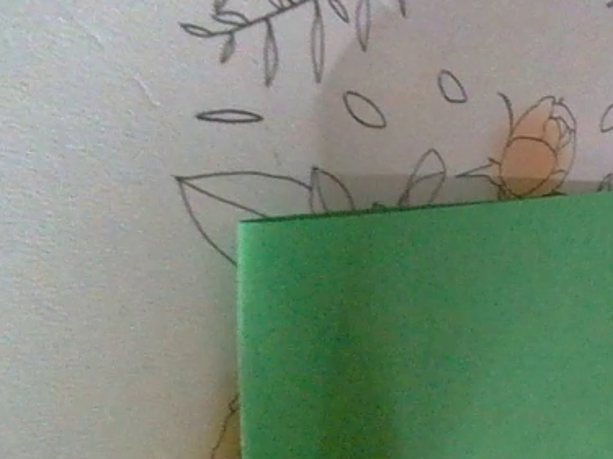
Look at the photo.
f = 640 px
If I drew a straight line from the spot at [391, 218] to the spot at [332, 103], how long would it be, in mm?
about 18 millimeters
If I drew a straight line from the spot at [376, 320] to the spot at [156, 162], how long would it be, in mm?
about 38 millimeters
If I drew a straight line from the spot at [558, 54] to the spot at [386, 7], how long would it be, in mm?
about 35 millimeters
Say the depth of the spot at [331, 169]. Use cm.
about 8.6 centimeters
